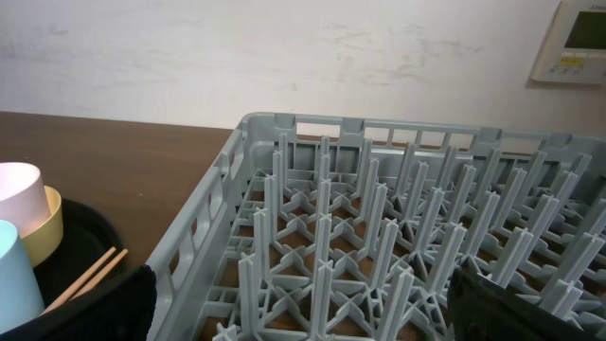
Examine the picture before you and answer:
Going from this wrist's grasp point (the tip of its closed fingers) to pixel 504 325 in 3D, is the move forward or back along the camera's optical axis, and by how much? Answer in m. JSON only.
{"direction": "back", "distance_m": 0.025}

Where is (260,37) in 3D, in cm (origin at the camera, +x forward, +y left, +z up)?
(55.3, 7.1, 23.8)

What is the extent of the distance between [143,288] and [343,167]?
1.264ft

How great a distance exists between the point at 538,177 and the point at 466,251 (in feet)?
0.68

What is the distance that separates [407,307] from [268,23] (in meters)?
0.49

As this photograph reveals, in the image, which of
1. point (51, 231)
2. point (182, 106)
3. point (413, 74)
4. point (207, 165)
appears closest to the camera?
point (51, 231)

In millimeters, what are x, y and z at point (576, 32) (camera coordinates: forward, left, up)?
(508, -460, 228)

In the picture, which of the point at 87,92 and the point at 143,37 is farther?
the point at 87,92

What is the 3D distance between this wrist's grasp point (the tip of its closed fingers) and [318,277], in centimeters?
11.7

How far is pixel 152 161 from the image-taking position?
510 mm

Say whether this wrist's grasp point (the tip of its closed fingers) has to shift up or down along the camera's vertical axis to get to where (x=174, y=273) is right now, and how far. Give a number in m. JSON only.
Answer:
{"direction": "down", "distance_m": 0.041}

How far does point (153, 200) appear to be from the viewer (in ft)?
1.36

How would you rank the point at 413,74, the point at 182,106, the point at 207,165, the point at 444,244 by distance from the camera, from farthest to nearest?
1. the point at 182,106
2. the point at 413,74
3. the point at 207,165
4. the point at 444,244

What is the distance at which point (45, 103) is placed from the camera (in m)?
0.66

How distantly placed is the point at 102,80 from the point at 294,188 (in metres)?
0.48

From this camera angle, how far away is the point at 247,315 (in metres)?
0.23

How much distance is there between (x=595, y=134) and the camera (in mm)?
589

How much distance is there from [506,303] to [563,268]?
273 mm

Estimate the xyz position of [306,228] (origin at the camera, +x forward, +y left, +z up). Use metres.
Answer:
(0.351, -0.007, -0.068)

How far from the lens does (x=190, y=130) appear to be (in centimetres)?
62.8

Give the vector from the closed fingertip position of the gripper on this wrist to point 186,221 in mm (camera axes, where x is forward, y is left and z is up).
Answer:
(131, 84, -3)

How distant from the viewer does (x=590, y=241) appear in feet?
0.80

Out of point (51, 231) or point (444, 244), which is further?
point (51, 231)

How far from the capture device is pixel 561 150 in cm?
41.1

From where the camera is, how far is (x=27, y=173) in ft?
0.96

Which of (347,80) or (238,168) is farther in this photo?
(347,80)
